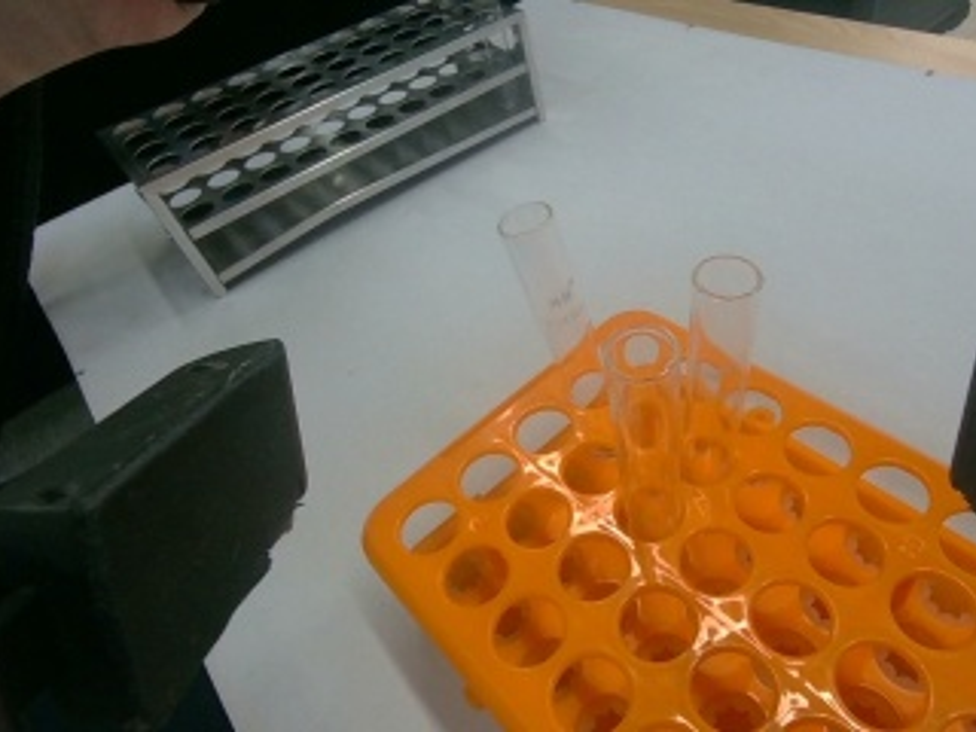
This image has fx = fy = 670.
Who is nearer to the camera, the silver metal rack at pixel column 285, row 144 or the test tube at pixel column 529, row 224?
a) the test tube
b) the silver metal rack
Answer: a)
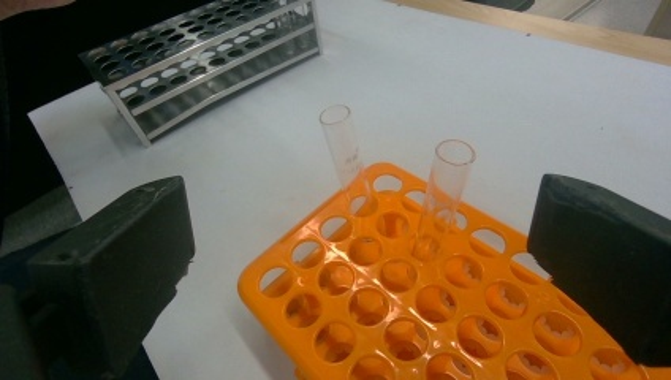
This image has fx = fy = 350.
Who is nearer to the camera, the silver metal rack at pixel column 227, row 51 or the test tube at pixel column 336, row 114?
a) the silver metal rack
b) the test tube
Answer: b)
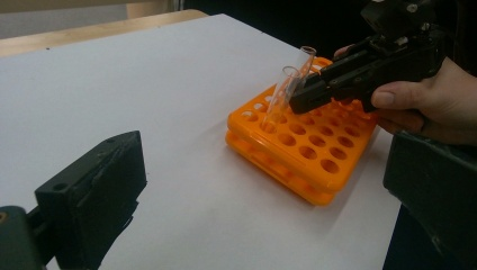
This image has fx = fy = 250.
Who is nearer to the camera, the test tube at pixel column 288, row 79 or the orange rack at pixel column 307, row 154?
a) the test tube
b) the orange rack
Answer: a)
